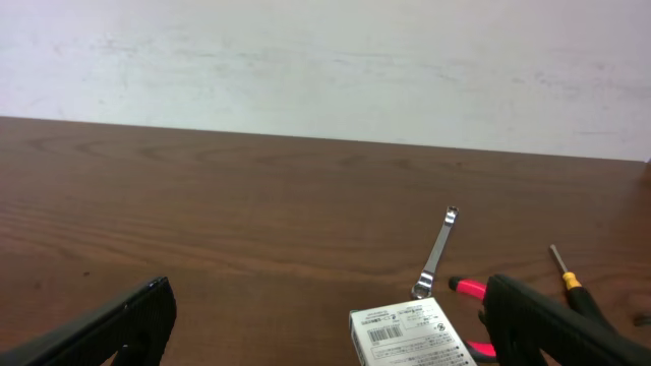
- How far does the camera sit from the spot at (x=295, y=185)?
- Its depth is about 473 millimetres.
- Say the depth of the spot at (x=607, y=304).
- About 311 millimetres.
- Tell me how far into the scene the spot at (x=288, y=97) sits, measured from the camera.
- It's roughly 581 millimetres from the lens.
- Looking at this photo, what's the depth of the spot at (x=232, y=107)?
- Maybe 597 millimetres.
